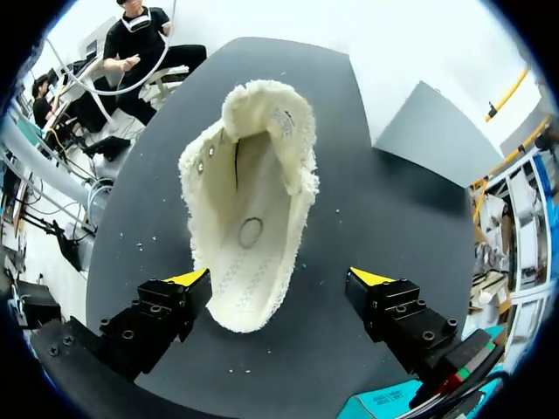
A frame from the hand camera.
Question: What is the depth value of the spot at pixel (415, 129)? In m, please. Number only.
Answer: 0.193

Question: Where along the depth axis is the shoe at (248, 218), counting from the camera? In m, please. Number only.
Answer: 0.191

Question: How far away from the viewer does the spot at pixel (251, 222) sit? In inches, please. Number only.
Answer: 7.5

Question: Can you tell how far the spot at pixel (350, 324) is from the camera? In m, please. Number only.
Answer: 0.169

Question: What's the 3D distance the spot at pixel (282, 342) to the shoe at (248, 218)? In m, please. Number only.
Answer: 0.141

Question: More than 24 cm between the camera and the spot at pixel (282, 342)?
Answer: no

